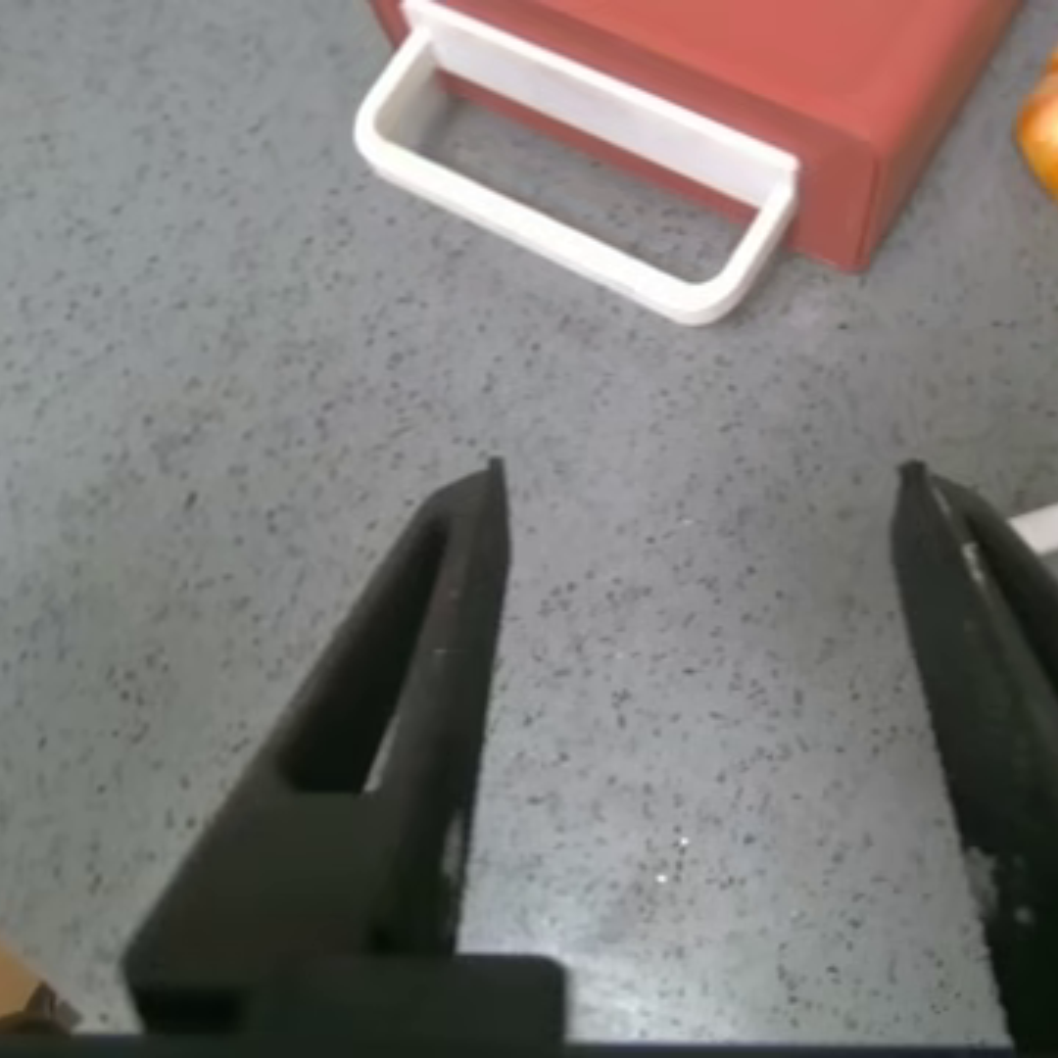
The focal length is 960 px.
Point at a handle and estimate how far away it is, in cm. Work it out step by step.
Position in the image: (598, 104)
Endpoints: (536, 250), (614, 79)
Apparent span = sqrt((614 - 536)**2 + (250 - 79)**2) = 188 px
Physical span ~ 5.8 cm
Depth = focal length * physical span / apparent span = 960 * 5.8 / 188 = 29.6 cm
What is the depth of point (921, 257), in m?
0.33
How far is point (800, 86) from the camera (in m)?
0.27
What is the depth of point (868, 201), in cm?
28.5
